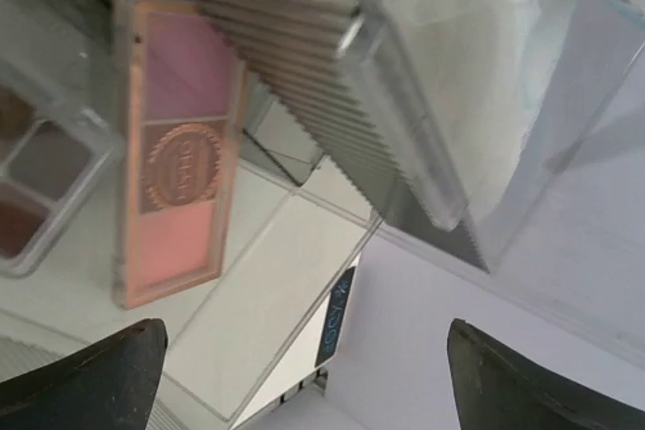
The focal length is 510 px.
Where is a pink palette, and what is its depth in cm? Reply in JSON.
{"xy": [184, 113], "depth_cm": 16.4}
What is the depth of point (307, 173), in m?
0.250
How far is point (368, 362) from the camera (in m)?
0.511
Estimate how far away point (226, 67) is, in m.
0.168
